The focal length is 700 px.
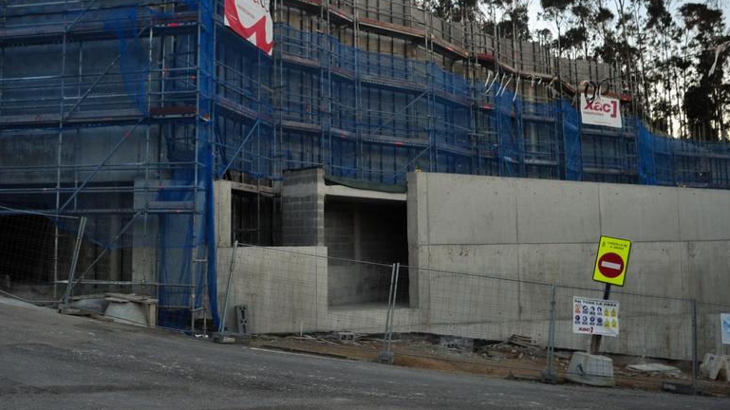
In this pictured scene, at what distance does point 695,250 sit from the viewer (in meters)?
23.6

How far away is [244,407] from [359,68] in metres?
18.9

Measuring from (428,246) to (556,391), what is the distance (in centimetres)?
734

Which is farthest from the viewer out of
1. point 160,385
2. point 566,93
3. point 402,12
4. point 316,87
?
point 566,93

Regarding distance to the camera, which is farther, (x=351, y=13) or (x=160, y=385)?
(x=351, y=13)

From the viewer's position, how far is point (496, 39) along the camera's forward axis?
33.2 meters

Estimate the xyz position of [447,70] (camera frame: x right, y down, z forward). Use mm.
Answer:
(3498, -5769, 29980)

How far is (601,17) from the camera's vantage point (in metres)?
54.6

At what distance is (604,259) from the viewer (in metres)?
13.0

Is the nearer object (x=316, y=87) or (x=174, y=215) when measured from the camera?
(x=174, y=215)

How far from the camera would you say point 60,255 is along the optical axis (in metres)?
16.9

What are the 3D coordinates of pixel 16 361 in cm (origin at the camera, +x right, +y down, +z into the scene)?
(-423, 190, 823)

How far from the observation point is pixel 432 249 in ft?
60.9

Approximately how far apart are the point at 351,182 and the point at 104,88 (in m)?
6.88

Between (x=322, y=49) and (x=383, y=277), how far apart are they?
766 cm

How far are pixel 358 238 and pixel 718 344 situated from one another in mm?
11954

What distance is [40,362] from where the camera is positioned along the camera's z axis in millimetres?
8416

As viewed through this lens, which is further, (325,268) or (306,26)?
(306,26)

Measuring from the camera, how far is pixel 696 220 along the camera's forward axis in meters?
23.8

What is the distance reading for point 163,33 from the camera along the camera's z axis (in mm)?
16730

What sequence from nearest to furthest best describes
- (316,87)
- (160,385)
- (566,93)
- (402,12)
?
(160,385)
(316,87)
(402,12)
(566,93)

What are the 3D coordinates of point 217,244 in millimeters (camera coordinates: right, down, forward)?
(-3382, 899, 15796)

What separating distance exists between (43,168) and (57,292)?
3053 mm
